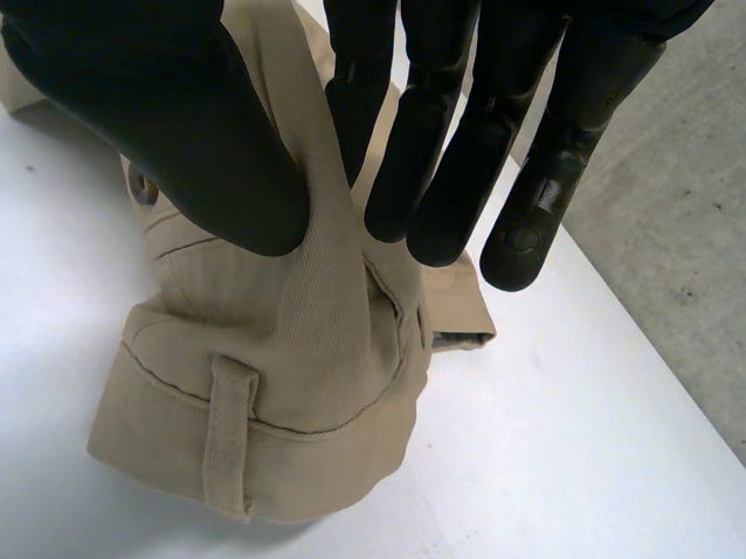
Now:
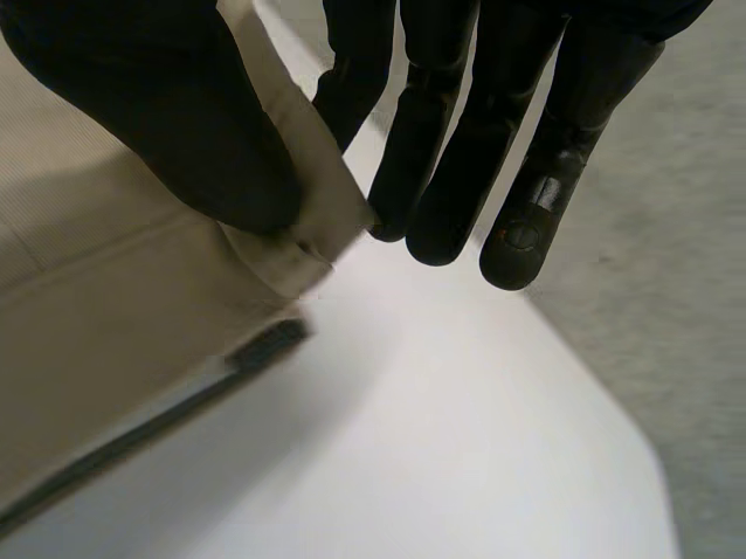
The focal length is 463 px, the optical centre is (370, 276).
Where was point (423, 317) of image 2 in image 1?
[641, 460]
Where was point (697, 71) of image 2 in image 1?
out of view
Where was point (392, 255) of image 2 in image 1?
[610, 392]
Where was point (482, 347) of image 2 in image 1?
[693, 499]
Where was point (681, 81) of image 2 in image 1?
out of view
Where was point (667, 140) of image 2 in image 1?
out of view
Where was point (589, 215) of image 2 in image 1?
out of view
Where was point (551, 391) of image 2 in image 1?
out of view
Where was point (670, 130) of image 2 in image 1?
out of view
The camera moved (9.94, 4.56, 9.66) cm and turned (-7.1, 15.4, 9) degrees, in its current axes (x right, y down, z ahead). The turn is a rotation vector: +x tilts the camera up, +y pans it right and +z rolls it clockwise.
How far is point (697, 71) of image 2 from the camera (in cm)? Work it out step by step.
Match in image 1: out of view, so can't triangulate
Estimated depth ≈ 48.4 cm
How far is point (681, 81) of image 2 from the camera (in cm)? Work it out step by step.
Match in image 1: out of view, so can't triangulate
Estimated depth ≈ 49.1 cm
